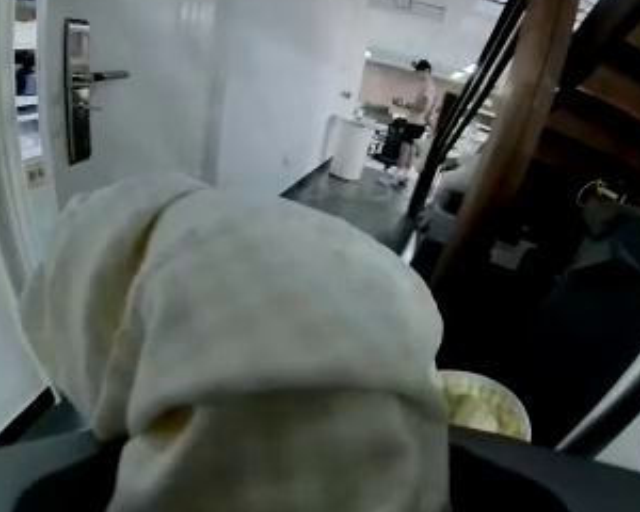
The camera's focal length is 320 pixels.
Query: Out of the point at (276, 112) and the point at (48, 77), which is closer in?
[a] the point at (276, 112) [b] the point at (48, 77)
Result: [b] the point at (48, 77)
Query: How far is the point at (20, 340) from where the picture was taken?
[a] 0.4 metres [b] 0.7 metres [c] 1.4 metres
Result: [b] 0.7 metres
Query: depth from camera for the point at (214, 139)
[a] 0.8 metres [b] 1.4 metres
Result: [b] 1.4 metres
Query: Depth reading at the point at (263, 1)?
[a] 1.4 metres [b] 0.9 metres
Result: [a] 1.4 metres
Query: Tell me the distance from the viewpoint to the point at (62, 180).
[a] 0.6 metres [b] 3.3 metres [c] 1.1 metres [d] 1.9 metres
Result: [a] 0.6 metres
